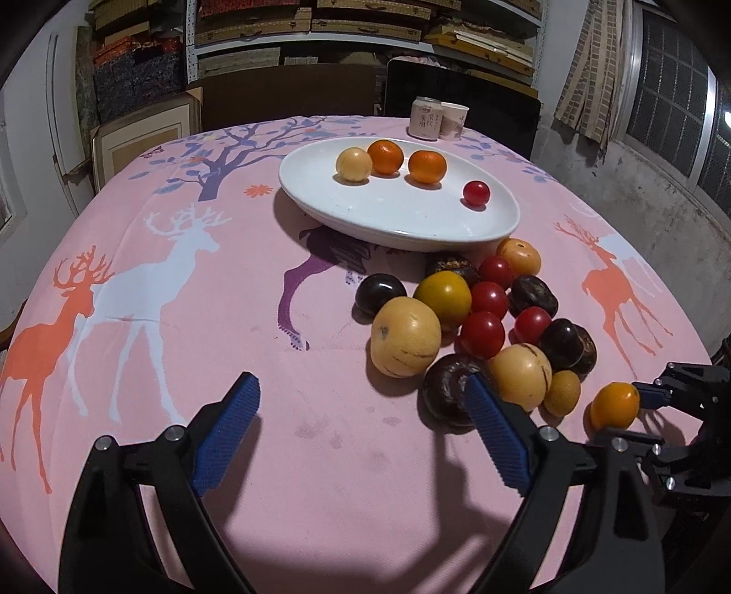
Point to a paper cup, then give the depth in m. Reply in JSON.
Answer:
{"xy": [453, 120], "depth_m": 0.484}

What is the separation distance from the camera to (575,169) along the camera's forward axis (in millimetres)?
1136

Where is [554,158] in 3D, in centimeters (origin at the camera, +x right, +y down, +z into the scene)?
(117.9, -86.8, 124.7)

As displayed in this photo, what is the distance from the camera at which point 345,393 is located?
14.6 centimetres

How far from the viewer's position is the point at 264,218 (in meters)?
0.249

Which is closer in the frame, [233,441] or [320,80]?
[233,441]

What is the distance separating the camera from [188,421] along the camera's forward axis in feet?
0.391

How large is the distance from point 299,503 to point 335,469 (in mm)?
25

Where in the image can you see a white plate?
(402, 224)

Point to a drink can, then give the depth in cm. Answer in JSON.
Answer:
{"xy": [426, 118], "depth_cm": 46.4}

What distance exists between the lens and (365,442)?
0.419 feet

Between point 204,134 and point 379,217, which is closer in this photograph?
point 379,217

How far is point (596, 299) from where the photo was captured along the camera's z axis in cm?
21.6

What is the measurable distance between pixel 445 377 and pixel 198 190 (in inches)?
13.26

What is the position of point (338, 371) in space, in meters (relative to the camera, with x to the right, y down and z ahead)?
(-0.013, 0.039, 0.154)

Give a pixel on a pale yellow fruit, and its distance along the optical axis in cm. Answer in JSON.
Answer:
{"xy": [353, 166], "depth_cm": 27.7}

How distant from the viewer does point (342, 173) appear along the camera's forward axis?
283mm

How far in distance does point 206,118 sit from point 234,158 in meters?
1.001

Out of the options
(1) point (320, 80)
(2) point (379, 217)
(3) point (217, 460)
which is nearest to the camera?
(3) point (217, 460)

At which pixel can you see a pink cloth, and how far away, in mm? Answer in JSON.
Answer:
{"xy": [183, 283], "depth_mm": 183}

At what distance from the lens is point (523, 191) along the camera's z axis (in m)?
0.371

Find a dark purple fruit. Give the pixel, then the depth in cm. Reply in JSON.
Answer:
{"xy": [450, 395], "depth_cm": 12.8}

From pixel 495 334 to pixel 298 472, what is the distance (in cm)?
13.0
